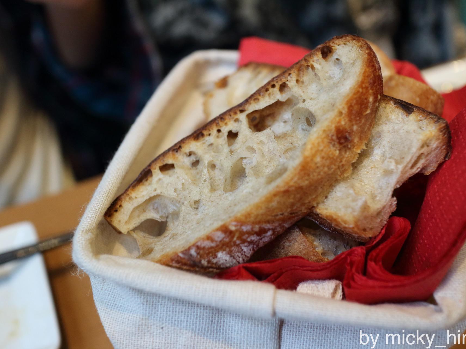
**Question:** Guess how far the crusty baguette slice at column 255, row 162 is from the lens. Reply in plain English.
**Answer:** Depth: 0.176 m.

**Question:** Depth ordering question: the point at column 196, row 110 in front of the point at column 330, row 149 relative to the camera? Return a boolean.
**Answer:** false

**Question:** From where this photo was taken, how far away is the point at column 271, row 268? Reply in plain English.
**Answer:** Maybe 0.162 m.

**Question:** Compute the depth of the point at column 393, row 160 in camera coordinates. Reply in plain English.
**Answer:** Approximately 0.167 m.

**Question:** Judging from the image, how far is the crusty baguette slice at column 255, row 162 from the point at column 196, row 110? Reply in plain English.
**Answer:** Estimated: 0.087 m.

